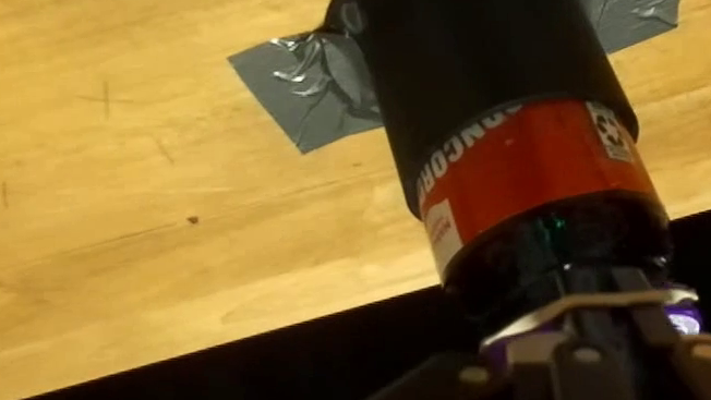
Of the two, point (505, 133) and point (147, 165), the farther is point (147, 165).
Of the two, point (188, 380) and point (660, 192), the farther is point (188, 380).
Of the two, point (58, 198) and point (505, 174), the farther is point (58, 198).
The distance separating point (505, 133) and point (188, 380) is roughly 22.9 in.
